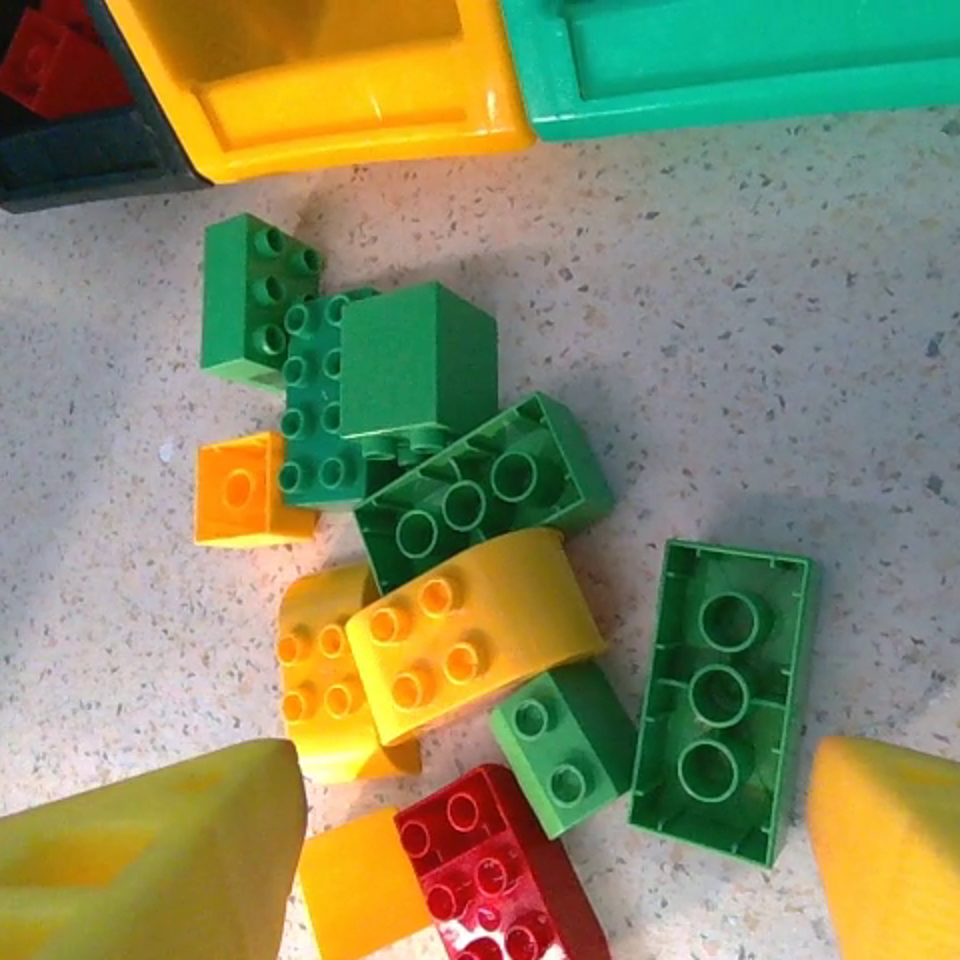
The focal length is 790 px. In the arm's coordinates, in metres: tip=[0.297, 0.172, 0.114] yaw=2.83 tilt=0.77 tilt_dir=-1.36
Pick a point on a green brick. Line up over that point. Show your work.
Green brick: pixel (725, 701)
Where the gripper would land: (726, 715)
Offset right in the picture ~ -0.003 m
Offset up in the picture ~ 0.002 m
Picture right, in the arm's axes = (cos(yaw), sin(yaw)) = (cos(2.83), sin(2.83)) = (-0.952, 0.307)
Picture up, in the arm's axes = (-sin(yaw), cos(yaw)) = (-0.307, -0.952)
Move = offset right * picture right + offset up * picture up = -0.003 * (-0.952, 0.307) + 0.002 * (-0.307, -0.952) = (0.002, -0.003) m
Goal = tip + move = (0.297, 0.172) + (0.002, -0.003) = (0.299, 0.169) m
Distance to move = sqrt(0.002**2 + (-0.003)**2) = 0.004 m
Lined up already (within 0.02 m)? 0.004 < 0.02, so yes
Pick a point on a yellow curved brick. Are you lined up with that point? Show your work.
Yellow curved brick: pixel (329, 721)
Where the gripper would land: (726, 715)
Offset right in the picture ~ -0.110 m
Offset up in the picture ~ -0.005 m
Picture right, in the arm's axes = (cos(yaw), sin(yaw)) = (cos(2.83), sin(2.83)) = (-0.952, 0.307)
Picture up, in the arm's axes = (-sin(yaw), cos(yaw)) = (-0.307, -0.952)
Move = offset right * picture right + offset up * picture up = -0.110 * (-0.952, 0.307) + (-0.005) * (-0.307, -0.952) = (0.106, -0.029) m
Goal = tip + move = (0.297, 0.172) + (0.106, -0.029) = (0.403, 0.143) m
Distance to move = sqrt(0.106**2 + (-0.029)**2) = 0.110 m
Lined up (within 0.02 m)? 0.110 >= 0.02, so no
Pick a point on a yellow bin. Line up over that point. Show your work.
Yellow bin: pixel (271, 85)
Where the gripper would land: (726, 715)
Offset right in the picture ~ -0.113 m
Offset up in the picture ~ 0.171 m
Picture right, in the arm's axes = (cos(yaw), sin(yaw)) = (cos(2.83), sin(2.83)) = (-0.952, 0.307)
Picture up, in the arm's axes = (-sin(yaw), cos(yaw)) = (-0.307, -0.952)
Move = offset right * picture right + offset up * picture up = -0.113 * (-0.952, 0.307) + 0.171 * (-0.307, -0.952) = (0.055, -0.197) m
Goal = tip + move = (0.297, 0.172) + (0.055, -0.197) = (0.352, -0.025) m
Distance to move = sqrt(0.055**2 + (-0.197)**2) = 0.205 m
Lined up already (within 0.02 m)? 0.205 >= 0.02, so no
